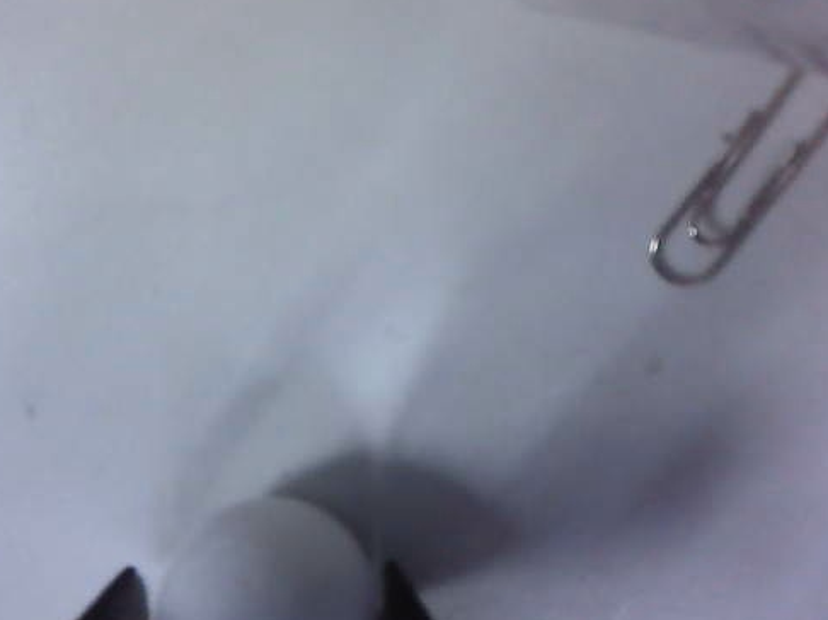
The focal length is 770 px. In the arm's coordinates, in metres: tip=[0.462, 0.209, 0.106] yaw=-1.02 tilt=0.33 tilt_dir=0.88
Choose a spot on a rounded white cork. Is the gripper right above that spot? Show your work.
Rounded white cork: pixel (271, 591)
Going straight down, the gripper lands at: (267, 574)
Gap right in the picture ≈ 0.003 m
Gap up in the picture ≈ 0.004 m
Picture right, in the arm's axes = (cos(yaw), sin(yaw)) = (cos(-1.02), sin(-1.02)) = (0.523, -0.852)
Picture up, in the arm's axes = (-sin(yaw), cos(yaw)) = (0.852, 0.523)
Move = gap right × picture right + gap up × picture up = 0.003 × (0.523, -0.852) + 0.004 × (0.852, 0.523) = (0.005, 0.000) m
Target = tip + move = (0.462, 0.209) + (0.005, 0.000) = (0.467, 0.209) m
Distance to move = √(0.005² + 0.000²) = 0.005 m
Lined up (within 0.02 m)? 0.005 < 0.02, so yes
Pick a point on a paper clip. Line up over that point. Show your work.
Paper clip: pixel (740, 193)
Going straight down, the gripper lands at: (267, 574)
Gap right in the picture ≈ 0.053 m
Gap up in the picture ≈ 0.047 m
Picture right, in the arm's axes = (cos(yaw), sin(yaw)) = (cos(-1.02), sin(-1.02)) = (0.523, -0.852)
Picture up, in the arm's axes = (-sin(yaw), cos(yaw)) = (0.852, 0.523)
Move = gap right × picture right + gap up × picture up = 0.053 × (0.523, -0.852) + 0.047 × (0.852, 0.523) = (0.068, -0.021) m
Target = tip + move = (0.462, 0.209) + (0.068, -0.021) = (0.530, 0.188) m
Distance to move = √(0.068² + (-0.021)²) = 0.071 m
Lined up to begin with (within 0.02 m)? 0.071 ≥ 0.02, so no
